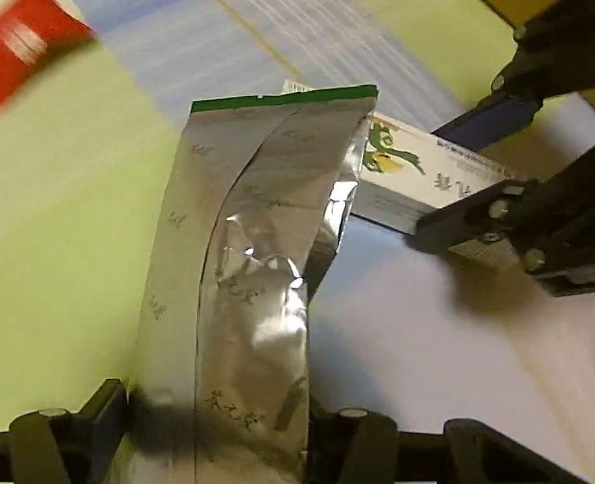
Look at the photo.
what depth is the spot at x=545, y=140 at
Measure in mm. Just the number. 263
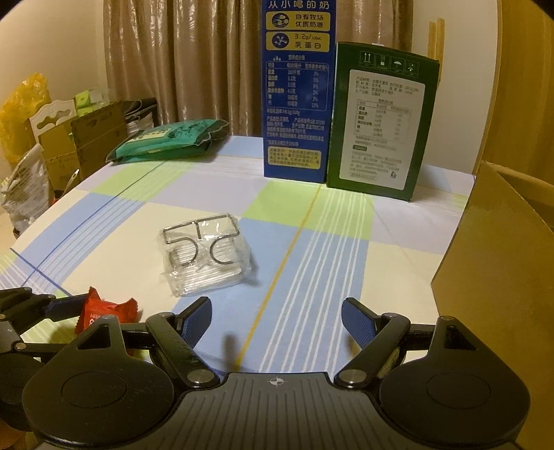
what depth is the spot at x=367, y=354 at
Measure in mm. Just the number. 66
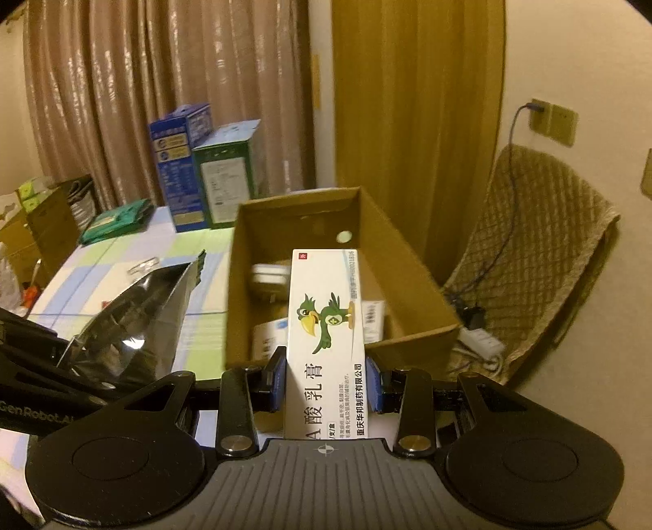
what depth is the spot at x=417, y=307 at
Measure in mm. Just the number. 329
